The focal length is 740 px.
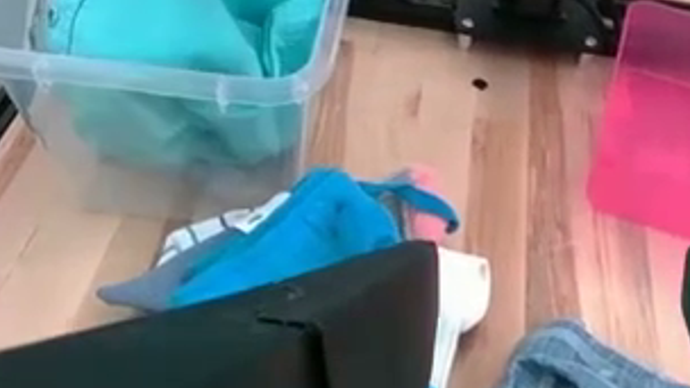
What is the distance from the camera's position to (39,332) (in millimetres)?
467

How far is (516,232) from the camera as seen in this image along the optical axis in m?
0.517

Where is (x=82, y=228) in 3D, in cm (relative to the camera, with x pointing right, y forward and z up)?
(-16.3, 51.5, -2.1)

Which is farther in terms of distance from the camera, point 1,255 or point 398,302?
point 1,255

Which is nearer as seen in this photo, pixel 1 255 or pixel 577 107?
pixel 1 255

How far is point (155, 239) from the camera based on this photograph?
511 mm

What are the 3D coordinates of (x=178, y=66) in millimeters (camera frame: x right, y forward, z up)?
(-85, 410, 68)

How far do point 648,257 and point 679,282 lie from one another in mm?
28

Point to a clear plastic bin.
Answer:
(3, 44)

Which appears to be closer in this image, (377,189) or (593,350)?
(593,350)

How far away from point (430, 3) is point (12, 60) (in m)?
0.356

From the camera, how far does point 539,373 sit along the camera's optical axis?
406mm

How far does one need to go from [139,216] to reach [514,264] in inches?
9.91

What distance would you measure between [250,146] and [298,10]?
0.089 meters

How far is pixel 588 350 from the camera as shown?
1.400 ft

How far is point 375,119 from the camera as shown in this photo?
0.586m

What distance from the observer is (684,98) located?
60.5cm

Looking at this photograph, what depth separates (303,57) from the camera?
0.456 metres
